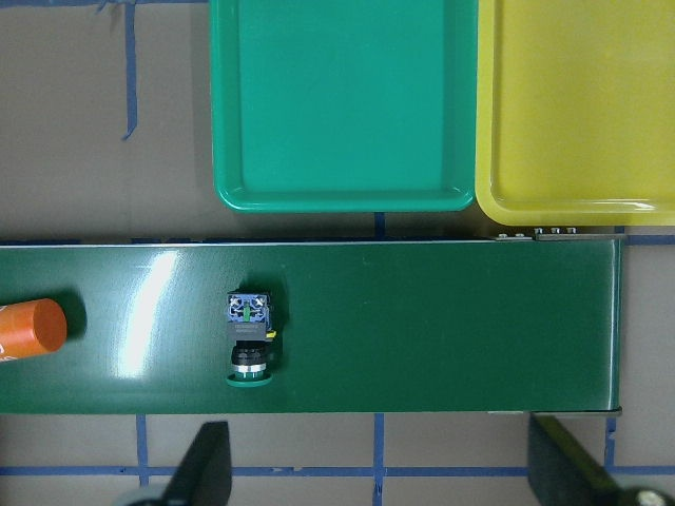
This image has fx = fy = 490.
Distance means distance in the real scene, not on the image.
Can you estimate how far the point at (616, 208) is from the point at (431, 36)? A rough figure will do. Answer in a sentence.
The point at (616, 208) lies at a distance from the point at (431, 36) of about 24 centimeters.
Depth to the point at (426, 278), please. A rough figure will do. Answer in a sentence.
In this image, the depth of the point at (426, 278) is roughly 42 centimeters.
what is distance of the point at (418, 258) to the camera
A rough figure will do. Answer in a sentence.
Judging by eye, the point at (418, 258) is 42 centimeters from the camera.
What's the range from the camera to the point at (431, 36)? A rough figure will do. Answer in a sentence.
The camera sees the point at (431, 36) at a depth of 47 centimeters.
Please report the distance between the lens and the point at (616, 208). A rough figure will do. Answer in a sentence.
The point at (616, 208) sits 47 centimeters from the camera.
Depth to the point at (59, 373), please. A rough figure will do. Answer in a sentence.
The estimated depth of the point at (59, 373) from the camera is 43 centimeters.
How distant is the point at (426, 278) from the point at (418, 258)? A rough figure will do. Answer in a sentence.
The distance from the point at (418, 258) to the point at (426, 278) is 2 centimeters.
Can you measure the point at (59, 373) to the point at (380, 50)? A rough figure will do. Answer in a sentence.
The straight-line distance between the point at (59, 373) and the point at (380, 50) is 42 centimeters.
